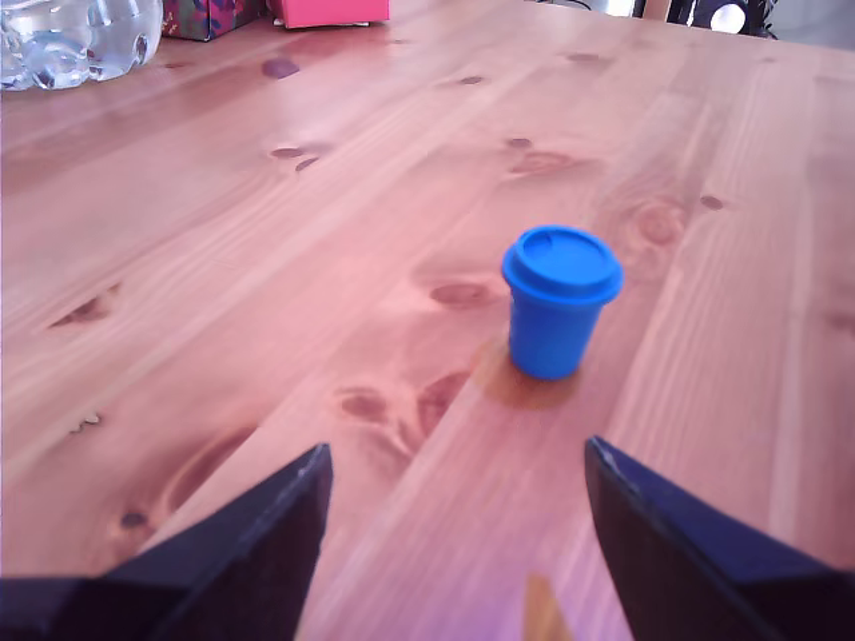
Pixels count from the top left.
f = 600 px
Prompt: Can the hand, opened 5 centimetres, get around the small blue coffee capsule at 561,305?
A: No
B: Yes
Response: B

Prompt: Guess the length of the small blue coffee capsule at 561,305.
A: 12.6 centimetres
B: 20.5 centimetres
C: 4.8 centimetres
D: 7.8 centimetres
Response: C

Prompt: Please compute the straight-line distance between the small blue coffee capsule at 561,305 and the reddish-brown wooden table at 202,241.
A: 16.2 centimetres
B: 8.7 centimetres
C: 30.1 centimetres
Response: A

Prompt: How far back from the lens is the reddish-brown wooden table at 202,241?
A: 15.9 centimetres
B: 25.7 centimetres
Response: B

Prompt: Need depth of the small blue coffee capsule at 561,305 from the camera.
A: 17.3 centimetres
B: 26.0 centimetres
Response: A

